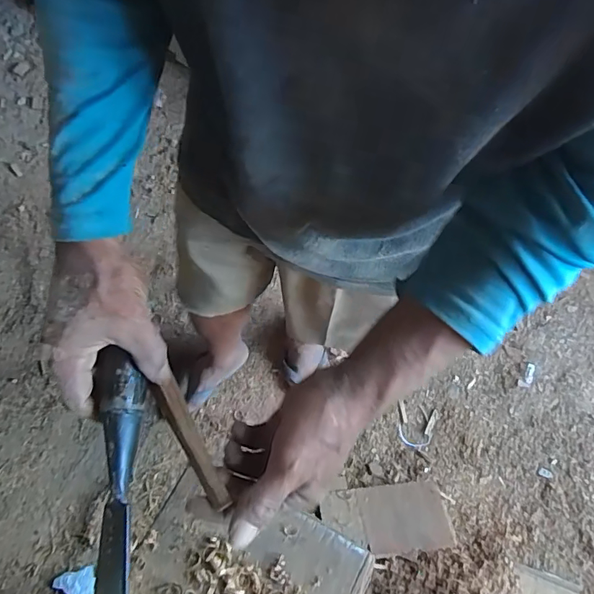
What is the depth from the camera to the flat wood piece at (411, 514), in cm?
102.4
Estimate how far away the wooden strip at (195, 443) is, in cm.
35.7
